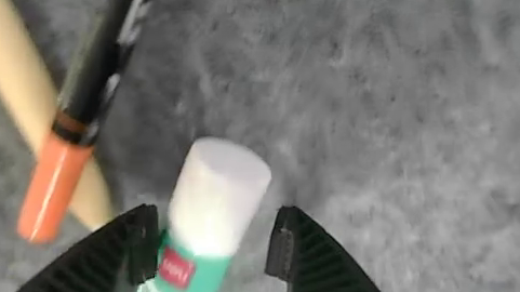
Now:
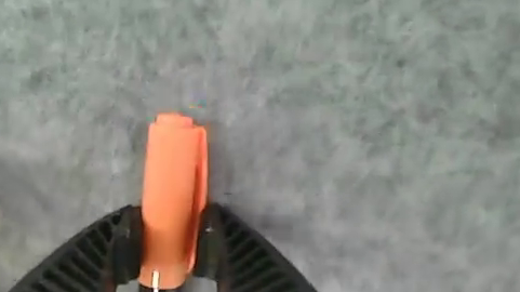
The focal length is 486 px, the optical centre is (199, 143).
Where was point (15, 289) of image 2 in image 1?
on the gripper
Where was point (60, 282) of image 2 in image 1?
on the gripper
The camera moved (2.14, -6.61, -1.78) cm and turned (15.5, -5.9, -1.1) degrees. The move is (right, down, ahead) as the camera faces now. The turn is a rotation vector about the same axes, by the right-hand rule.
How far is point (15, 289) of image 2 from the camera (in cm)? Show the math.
In image 1: it moves with the camera, so can't triangulate
Depth by eye: about 9.5 cm
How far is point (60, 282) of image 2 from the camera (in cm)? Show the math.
In image 1: it moves with the camera, so can't triangulate
Depth by eye: about 9.9 cm
